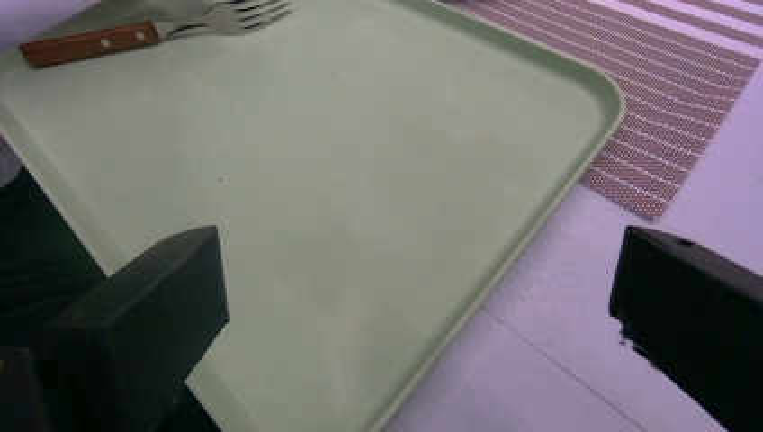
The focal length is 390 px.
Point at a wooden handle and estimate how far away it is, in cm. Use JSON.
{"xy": [45, 53], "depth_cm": 28.9}
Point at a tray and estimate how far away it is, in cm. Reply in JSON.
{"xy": [377, 135], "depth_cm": 23.4}
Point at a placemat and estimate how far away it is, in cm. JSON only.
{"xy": [677, 49], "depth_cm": 25.3}
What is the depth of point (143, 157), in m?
0.242
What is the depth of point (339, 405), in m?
0.160
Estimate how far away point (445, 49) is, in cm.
26.7
